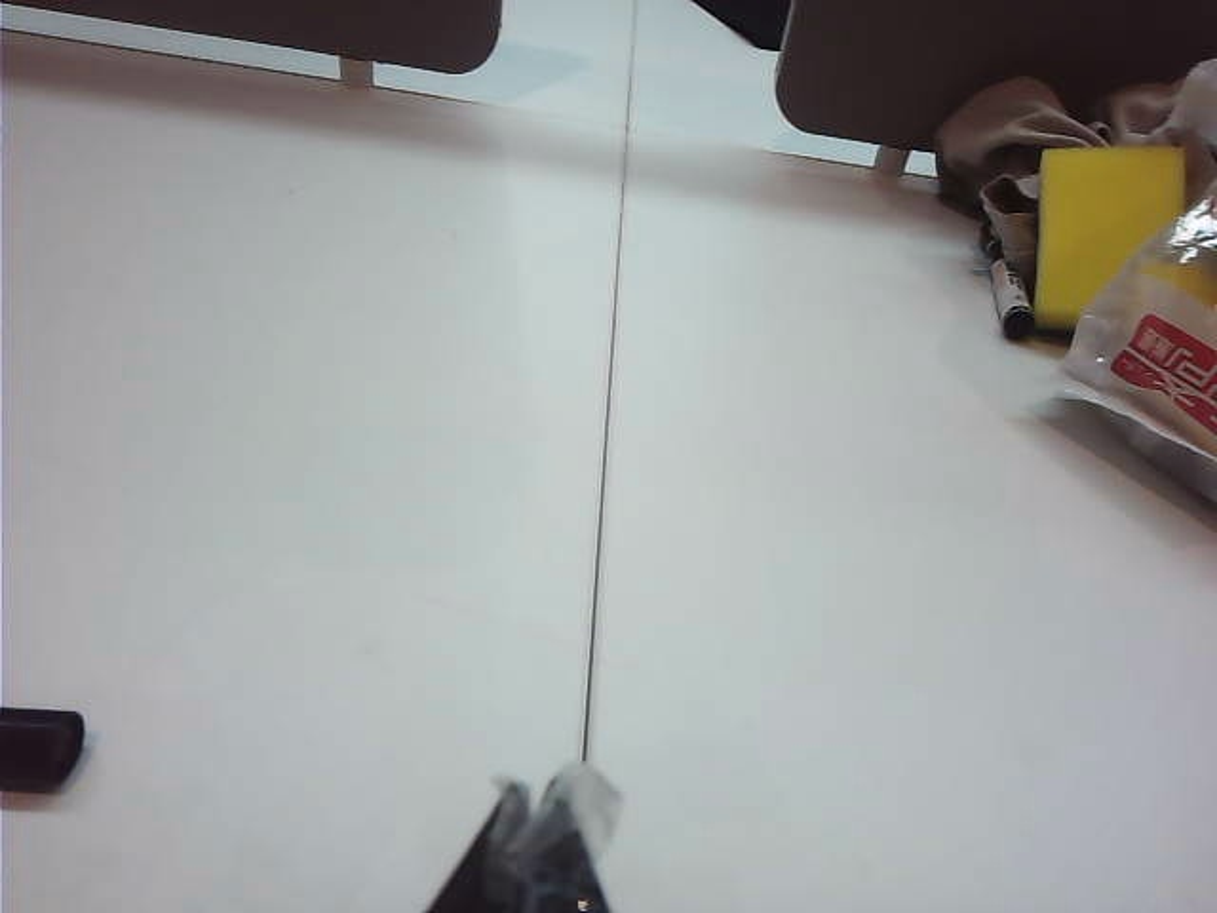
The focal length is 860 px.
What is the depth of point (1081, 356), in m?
0.398
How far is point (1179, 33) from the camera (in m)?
0.565
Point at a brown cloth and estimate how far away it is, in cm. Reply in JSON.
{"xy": [1008, 134], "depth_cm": 55.5}
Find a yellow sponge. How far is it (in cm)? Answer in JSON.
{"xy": [1103, 229], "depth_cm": 46.2}
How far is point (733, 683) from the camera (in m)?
0.257
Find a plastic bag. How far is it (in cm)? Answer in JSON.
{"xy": [1160, 350], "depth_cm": 37.0}
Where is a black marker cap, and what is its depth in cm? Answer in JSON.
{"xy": [38, 748], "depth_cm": 19.8}
